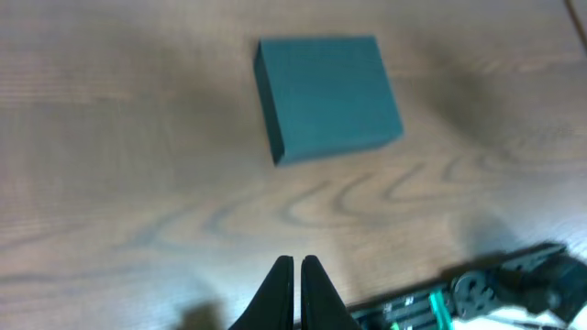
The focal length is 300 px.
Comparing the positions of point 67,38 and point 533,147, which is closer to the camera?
point 67,38

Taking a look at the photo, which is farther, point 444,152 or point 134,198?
point 444,152

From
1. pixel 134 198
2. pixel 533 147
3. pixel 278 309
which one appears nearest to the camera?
pixel 278 309

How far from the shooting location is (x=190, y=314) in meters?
0.413

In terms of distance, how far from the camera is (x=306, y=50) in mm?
463

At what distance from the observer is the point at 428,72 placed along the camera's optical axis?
627mm

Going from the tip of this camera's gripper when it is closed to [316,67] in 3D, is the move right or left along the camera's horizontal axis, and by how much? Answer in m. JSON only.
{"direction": "right", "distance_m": 0.033}

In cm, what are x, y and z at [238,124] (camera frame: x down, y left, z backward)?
(-6.9, 9.5, -49.6)

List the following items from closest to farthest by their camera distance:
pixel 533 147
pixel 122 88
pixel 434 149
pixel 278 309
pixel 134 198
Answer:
pixel 278 309 < pixel 134 198 < pixel 122 88 < pixel 434 149 < pixel 533 147

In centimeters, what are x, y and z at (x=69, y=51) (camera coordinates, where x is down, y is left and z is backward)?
(-17.6, 34.9, -45.3)

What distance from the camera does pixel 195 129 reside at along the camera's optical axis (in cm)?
47.5

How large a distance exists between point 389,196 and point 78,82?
53.7cm

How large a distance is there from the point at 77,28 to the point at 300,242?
0.489m

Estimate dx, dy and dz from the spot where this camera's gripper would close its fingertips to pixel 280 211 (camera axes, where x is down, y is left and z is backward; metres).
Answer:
(0.040, 0.024, -0.384)

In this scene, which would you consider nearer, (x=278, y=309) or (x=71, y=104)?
(x=278, y=309)

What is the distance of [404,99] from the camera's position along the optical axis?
1.951ft

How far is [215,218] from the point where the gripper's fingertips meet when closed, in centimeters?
37.9

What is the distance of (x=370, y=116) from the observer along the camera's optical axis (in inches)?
18.29

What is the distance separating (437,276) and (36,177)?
0.645 m

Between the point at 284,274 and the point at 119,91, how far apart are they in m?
0.489

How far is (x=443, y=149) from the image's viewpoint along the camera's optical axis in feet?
1.935

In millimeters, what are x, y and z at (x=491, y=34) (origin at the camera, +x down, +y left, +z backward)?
(-316, -469, -708)

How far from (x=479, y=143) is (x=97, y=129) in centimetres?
70.1

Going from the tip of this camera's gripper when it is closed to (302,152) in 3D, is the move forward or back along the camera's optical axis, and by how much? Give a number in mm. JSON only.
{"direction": "forward", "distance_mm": 338}

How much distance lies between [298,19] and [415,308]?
1.831 ft

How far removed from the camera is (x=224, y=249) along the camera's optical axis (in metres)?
0.444

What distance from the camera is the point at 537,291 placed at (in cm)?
41.9
